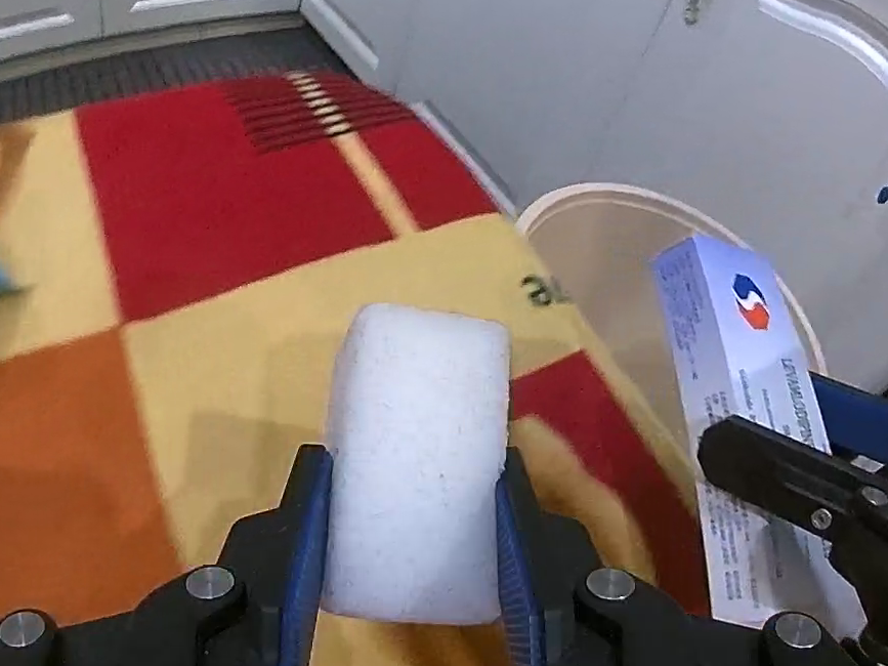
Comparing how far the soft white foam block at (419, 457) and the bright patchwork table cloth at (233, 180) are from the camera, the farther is the bright patchwork table cloth.
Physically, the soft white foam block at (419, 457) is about 0.056 metres in length.
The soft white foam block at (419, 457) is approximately 0.030 metres in width.
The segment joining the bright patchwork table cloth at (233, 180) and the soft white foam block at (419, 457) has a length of 0.217 metres.
